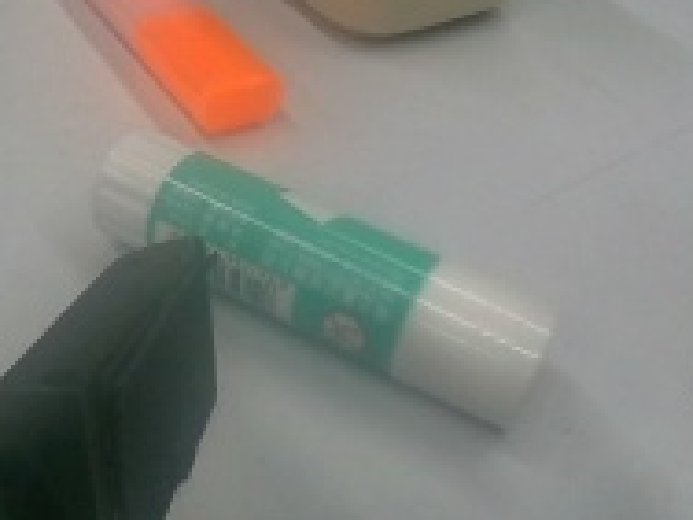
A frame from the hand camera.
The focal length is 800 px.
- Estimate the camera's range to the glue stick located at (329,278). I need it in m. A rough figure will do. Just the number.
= 0.15
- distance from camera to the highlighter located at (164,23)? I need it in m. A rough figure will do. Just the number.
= 0.22
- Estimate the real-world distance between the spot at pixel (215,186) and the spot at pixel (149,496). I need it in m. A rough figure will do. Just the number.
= 0.09
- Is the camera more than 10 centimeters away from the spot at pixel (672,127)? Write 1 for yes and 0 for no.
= 1
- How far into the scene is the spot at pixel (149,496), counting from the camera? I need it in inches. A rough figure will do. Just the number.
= 3
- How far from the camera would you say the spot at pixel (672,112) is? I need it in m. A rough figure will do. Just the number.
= 0.25
